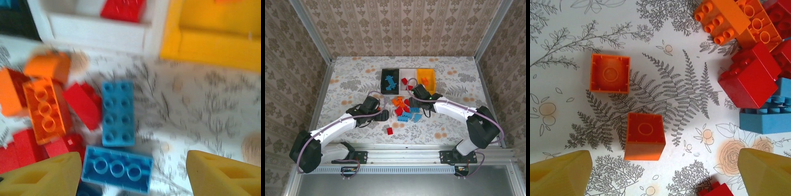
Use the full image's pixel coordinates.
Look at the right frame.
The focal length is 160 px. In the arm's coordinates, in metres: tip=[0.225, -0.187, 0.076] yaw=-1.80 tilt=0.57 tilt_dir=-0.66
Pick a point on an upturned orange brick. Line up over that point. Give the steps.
Upturned orange brick: at (645, 135)
Where the gripper would land: (653, 144)
Error right in the image ≈ -0.005 m
Error up in the image ≈ 0.006 m
Image right, in the arm's axes = (cos(yaw), sin(yaw)) = (cos(-1.80), sin(-1.80)) = (-0.227, -0.974)
Image up, in the arm's axes = (-sin(yaw), cos(yaw)) = (0.974, -0.227)
Move = error right × image right + error up × image up = -0.005 × (-0.227, -0.974) + 0.006 × (0.974, -0.227) = (0.007, 0.004) m
Target = tip + move = (0.225, -0.187) + (0.007, 0.004) = (0.232, -0.183) m
Distance to move = √(0.007² + 0.004²) = 0.008 m
Lined up to begin with (within 0.02 m)? 0.008 < 0.02, so yes
